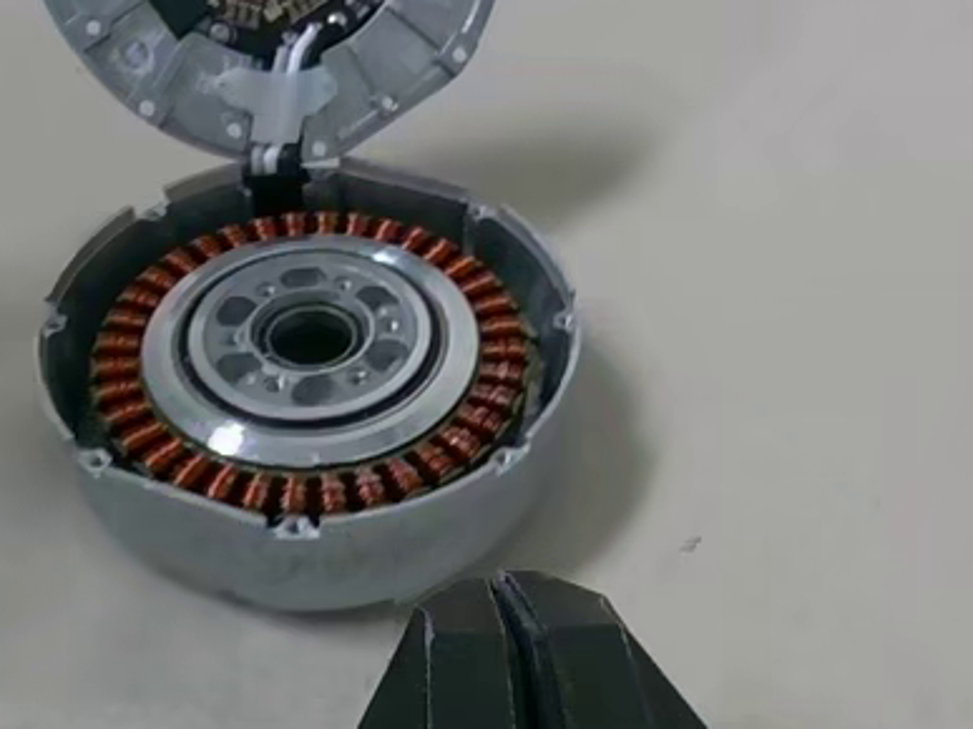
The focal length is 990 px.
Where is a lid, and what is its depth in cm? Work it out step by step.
Position in the image: (257, 26)
Edge pixels: (66, 35), (478, 35)
Span in pixels = 478 - 66 = 412 px
Real span ≈ 7.9 cm
Distance = focal length * real span / span in pixels = 990 * 7.9 / 412 = 19.0 cm
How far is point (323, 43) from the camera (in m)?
0.191
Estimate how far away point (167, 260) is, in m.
0.189
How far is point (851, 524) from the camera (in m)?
0.175
